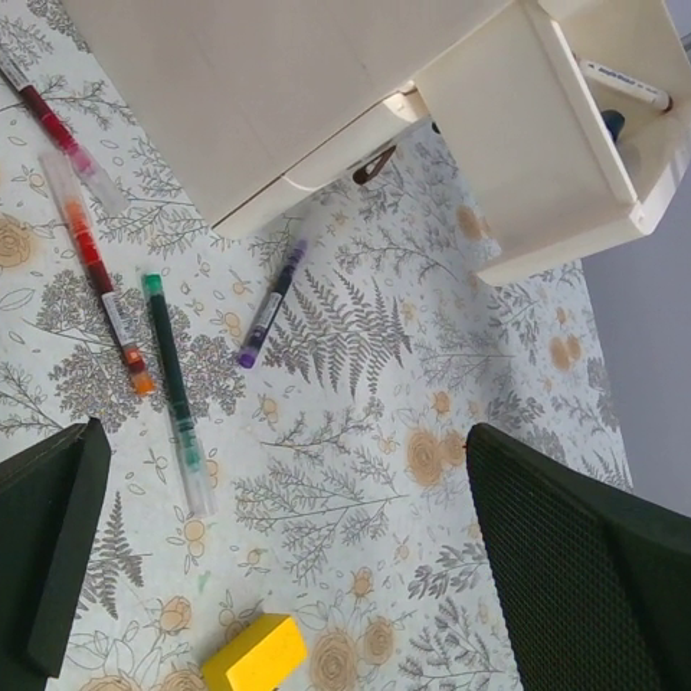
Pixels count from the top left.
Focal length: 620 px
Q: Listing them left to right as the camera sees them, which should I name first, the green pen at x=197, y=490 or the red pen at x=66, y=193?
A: the red pen
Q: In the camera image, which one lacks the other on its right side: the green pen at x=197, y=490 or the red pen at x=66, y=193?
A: the green pen
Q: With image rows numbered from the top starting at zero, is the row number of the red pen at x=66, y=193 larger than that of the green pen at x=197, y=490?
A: no
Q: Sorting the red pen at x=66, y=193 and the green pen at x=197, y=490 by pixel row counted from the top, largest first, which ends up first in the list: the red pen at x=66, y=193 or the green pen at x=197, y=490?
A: the green pen
